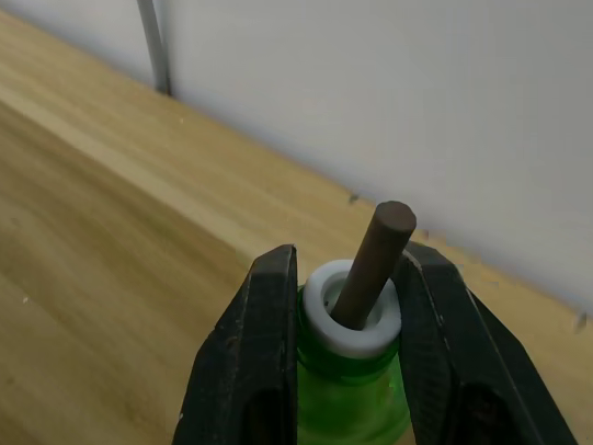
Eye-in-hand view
Prompt: Estimate how far the surface at (431, 271) lies from the green bottle @ (346, 409) in the physical scene. A rough figure will do.
Response: 3cm

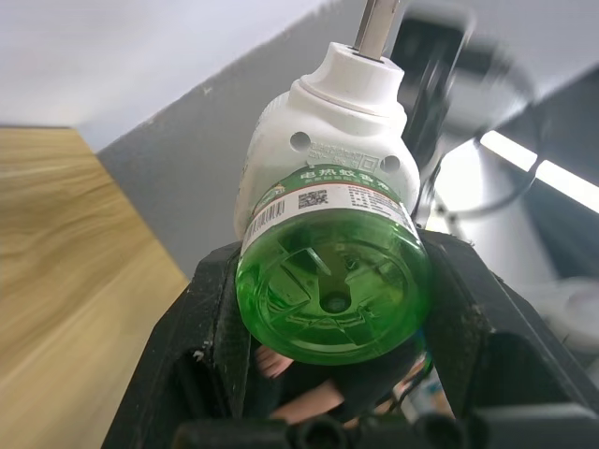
Prompt: Estimate how far the surface at (448, 369) lies from the green liquid bottle @ (330, 286) in the physical scene.
1. 4cm
2. 3cm
3. 10cm
4. 7cm
Response: 2

